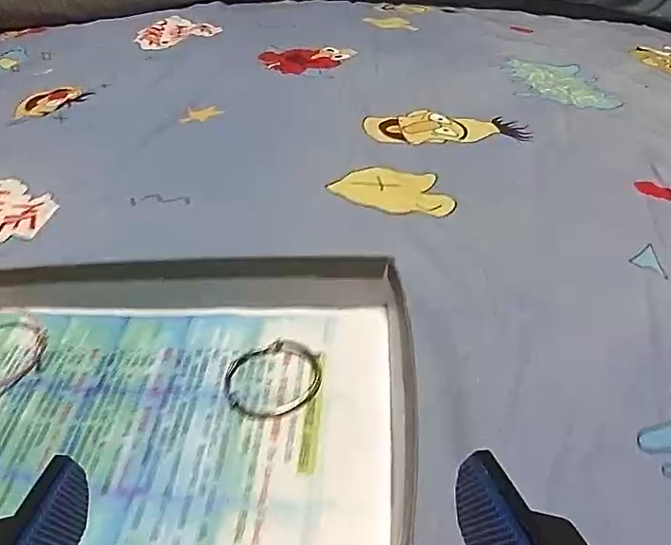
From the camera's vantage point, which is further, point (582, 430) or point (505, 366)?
point (505, 366)

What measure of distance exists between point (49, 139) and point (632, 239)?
0.580m

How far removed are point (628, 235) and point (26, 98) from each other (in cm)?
73.9

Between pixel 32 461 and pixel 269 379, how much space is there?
0.421ft

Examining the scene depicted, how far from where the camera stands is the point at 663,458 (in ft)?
0.779

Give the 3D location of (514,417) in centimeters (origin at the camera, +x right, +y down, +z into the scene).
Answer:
(8.7, 6.8, 26.4)

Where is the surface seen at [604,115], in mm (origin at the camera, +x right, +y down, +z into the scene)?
(299, -175, 581)

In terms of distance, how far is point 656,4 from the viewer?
3.109 ft

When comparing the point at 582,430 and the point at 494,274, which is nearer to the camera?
the point at 582,430

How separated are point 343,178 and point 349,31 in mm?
497

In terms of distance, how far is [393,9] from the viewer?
99.7cm

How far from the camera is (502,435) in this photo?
0.256 meters

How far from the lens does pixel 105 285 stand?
33.4 centimetres

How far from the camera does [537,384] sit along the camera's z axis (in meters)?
0.280

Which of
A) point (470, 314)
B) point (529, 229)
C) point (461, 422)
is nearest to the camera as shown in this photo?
point (461, 422)

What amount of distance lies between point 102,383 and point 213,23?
824 mm

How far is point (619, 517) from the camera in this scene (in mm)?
216

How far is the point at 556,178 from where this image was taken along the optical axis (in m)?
0.463

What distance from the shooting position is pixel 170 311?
33.8 cm

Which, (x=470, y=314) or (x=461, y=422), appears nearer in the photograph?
(x=461, y=422)

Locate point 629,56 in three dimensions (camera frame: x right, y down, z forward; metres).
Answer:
(0.466, -0.340, 0.785)

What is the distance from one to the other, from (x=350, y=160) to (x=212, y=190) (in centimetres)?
12.0

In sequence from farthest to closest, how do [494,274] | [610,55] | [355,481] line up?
[610,55], [494,274], [355,481]
